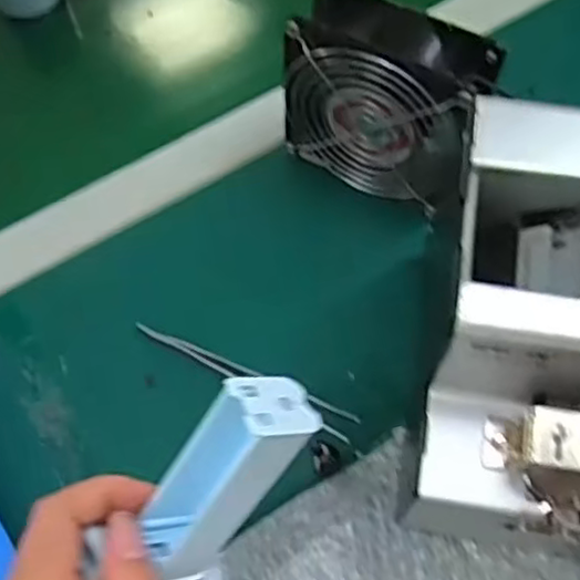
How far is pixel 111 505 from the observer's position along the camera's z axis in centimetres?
30.6

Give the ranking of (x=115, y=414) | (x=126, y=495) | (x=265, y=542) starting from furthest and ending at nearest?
(x=115, y=414), (x=265, y=542), (x=126, y=495)

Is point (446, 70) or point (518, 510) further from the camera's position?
point (446, 70)

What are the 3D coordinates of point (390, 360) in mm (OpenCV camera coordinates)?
(62, 44, 471)

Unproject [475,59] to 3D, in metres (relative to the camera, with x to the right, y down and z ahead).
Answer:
(0.104, -0.129, 0.442)

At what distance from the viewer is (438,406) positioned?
0.37 meters

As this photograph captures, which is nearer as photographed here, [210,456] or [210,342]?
[210,456]

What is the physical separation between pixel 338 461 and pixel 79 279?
0.21 meters

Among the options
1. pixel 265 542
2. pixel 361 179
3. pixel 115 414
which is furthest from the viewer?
pixel 361 179

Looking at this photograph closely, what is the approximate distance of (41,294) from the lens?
0.49 m

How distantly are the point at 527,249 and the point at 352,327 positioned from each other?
5.64 inches

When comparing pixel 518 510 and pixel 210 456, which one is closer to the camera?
pixel 210 456

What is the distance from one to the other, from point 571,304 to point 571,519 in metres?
0.11

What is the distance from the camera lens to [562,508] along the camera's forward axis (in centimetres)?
35.4

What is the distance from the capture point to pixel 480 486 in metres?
0.36

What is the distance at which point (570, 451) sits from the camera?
338 mm

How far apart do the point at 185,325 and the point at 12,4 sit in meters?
0.30

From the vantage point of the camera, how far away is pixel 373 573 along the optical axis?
40.3 cm

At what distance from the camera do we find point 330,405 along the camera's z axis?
1.479 feet

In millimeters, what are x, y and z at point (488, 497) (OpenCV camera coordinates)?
(93, 97, 354)

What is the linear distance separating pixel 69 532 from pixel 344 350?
9.26 inches

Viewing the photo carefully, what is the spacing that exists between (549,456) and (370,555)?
12.3 centimetres

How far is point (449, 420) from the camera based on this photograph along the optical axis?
0.37m
